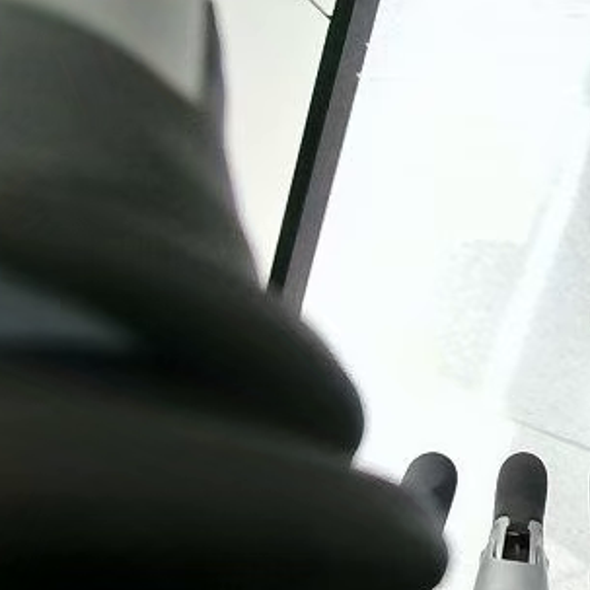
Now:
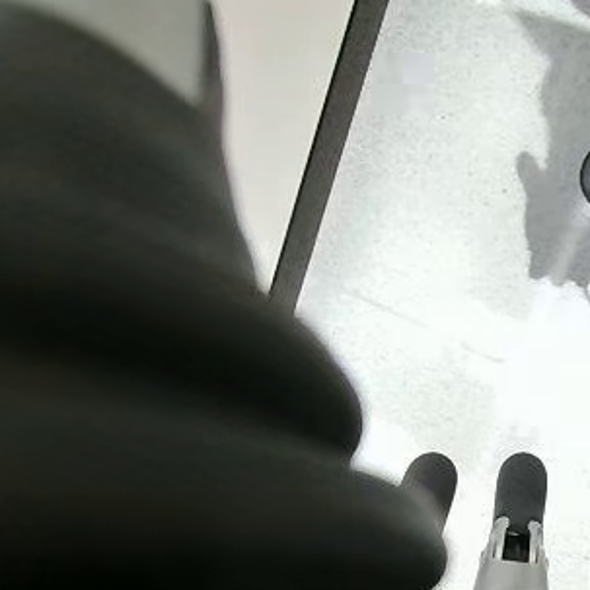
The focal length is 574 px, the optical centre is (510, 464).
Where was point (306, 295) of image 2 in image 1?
hidden
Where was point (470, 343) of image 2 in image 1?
[439, 384]
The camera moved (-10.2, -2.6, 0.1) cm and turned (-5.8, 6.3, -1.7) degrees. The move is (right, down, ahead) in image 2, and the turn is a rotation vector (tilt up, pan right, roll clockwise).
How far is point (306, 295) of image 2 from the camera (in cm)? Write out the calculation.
Same point in image 1: hidden, so can't triangulate
Estimated depth: about 63.5 cm
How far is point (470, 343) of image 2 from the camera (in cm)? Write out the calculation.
Same point in image 1: (439, 384)
Lens distortion: small
Without the rotation = (439, 384) rotated by (5.8, -6.3, 1.7) degrees = (375, 318)
Shift in x = 375 - 470 = -95 px
Pixels from centre = 375 - 510 = -135 px
Depth = (focal length * move right - pixels from centre * move ahead) / shift = (574 * (-10.2) - (-135) * 0.1) / (-95) = (-5854.8 - (-13.5)) / (-95) = -5841.3 / (-95) = 61.5 cm
